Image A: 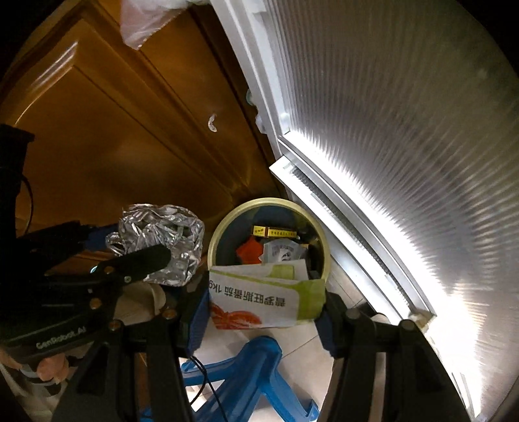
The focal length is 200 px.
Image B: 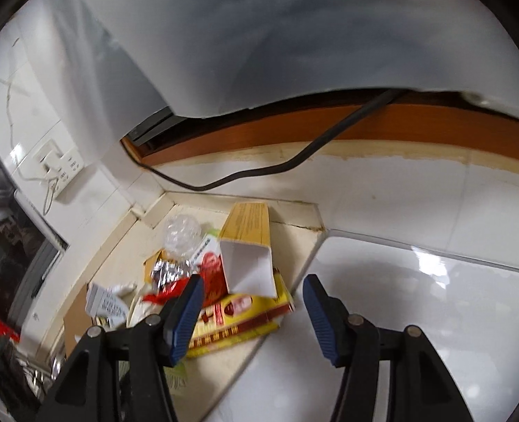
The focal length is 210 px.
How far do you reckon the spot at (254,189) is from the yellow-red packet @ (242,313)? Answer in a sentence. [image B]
Taking depth into account, the spot at (254,189) and the yellow-red packet @ (242,313) are 15.3 centimetres apart.
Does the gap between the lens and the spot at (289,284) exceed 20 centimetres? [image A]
no
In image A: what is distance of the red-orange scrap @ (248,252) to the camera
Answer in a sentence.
The range from the camera to the red-orange scrap @ (248,252) is 49.8 centimetres.
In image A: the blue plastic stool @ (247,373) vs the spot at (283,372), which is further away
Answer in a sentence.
Comparing the spot at (283,372) and the blue plastic stool @ (247,373), the more distant object is the spot at (283,372).
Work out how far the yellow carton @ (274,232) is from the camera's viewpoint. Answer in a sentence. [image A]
Measured from the camera, the yellow carton @ (274,232) is 48.9 centimetres away.
